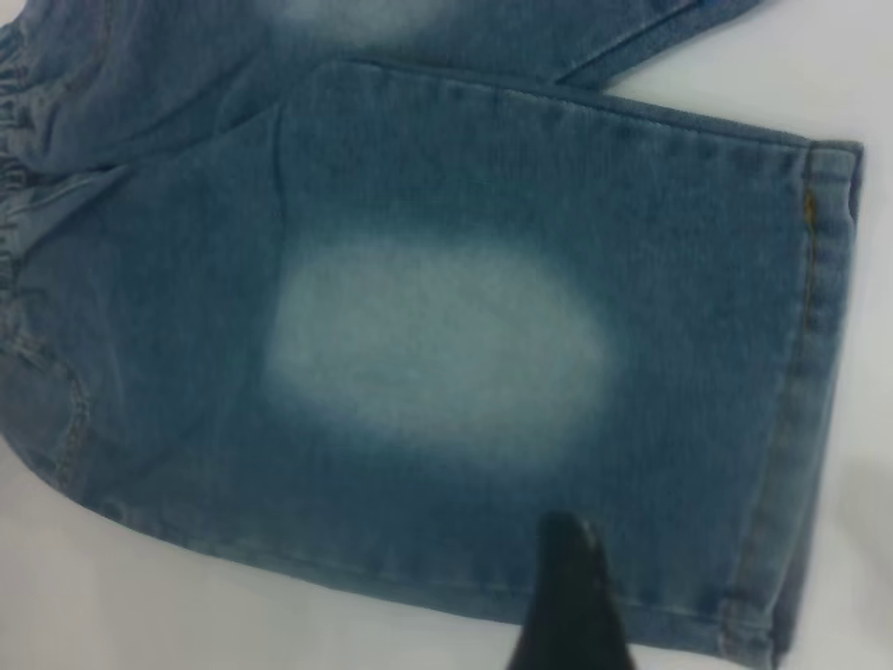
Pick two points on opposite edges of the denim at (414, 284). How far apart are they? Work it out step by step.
Actual span ≈ 23.9 cm
Edges: (359, 591), (454, 68)
Apparent span = √((454 - 359)² + (591 - 68)²) = 532 px
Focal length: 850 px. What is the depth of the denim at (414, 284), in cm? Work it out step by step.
Depth = focal length × actual span / apparent span = 850 × 23.9 / 532 = 38.2 cm
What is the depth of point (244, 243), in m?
0.431
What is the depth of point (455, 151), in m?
0.377
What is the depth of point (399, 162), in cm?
39.1
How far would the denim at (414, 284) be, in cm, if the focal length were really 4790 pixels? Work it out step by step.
Depth = focal length × actual span / apparent span = 4790 × 23.9 / 532 = 215.2 cm
